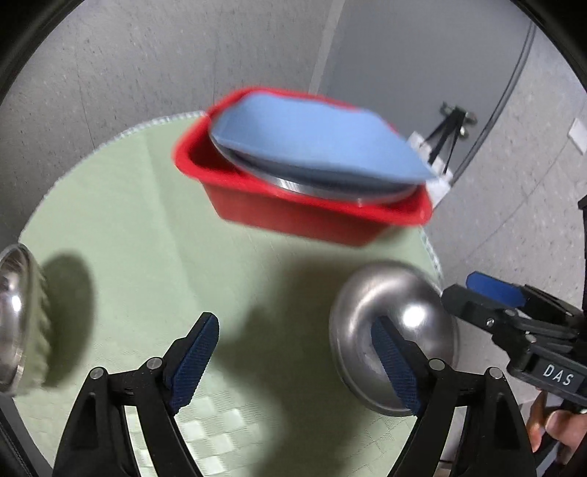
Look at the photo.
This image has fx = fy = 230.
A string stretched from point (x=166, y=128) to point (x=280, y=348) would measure 39.6 cm.
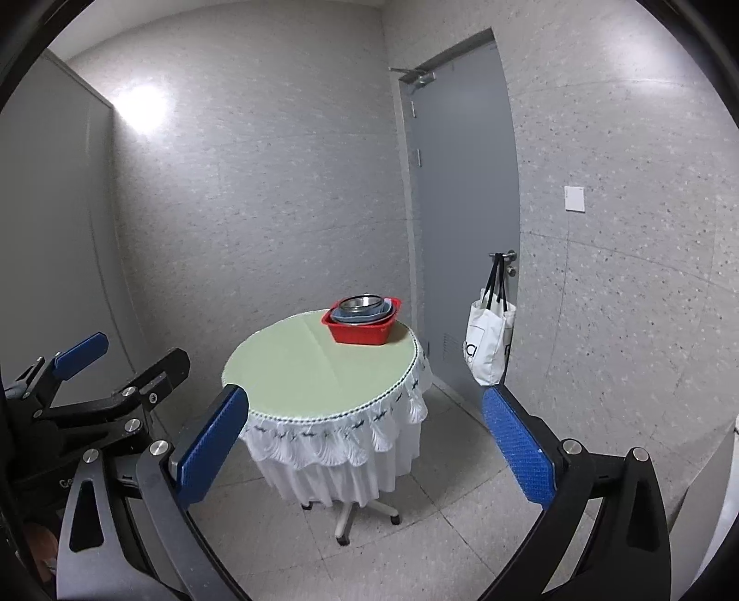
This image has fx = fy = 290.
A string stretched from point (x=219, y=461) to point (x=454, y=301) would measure 172.5 cm.
